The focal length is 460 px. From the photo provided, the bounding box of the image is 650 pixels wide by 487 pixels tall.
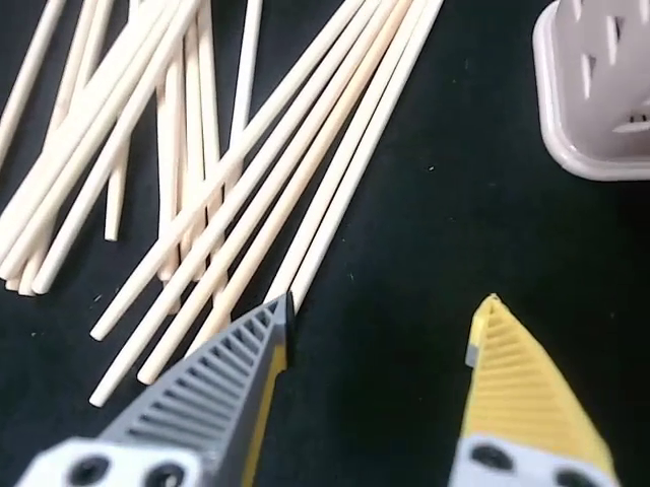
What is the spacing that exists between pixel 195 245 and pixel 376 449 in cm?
8.9

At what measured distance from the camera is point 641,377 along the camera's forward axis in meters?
0.141

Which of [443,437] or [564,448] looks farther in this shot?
[443,437]

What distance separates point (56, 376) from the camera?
0.530 ft

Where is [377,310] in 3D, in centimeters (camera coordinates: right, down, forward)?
(2.1, 2.5, 15.4)

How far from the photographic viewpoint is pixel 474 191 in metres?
0.161

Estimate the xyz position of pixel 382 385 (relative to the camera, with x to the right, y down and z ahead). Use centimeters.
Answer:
(2.2, 4.8, 14.9)

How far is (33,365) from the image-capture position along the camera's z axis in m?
0.163

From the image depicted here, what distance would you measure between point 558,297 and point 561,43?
0.086m

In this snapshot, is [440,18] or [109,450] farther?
[440,18]

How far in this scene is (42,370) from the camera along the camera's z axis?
0.163 meters

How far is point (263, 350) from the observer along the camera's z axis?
106mm

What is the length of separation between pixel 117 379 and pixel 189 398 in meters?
0.079

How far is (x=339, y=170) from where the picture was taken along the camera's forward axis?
0.165 metres

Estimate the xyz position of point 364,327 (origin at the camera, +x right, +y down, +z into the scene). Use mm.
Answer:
(17, 30, 154)

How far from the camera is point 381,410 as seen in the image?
14.7cm

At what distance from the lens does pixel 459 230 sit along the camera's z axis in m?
0.158

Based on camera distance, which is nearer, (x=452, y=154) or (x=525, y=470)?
(x=525, y=470)

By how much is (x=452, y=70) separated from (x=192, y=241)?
0.115 metres

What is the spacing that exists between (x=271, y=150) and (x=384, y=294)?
65 millimetres

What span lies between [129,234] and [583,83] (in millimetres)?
161
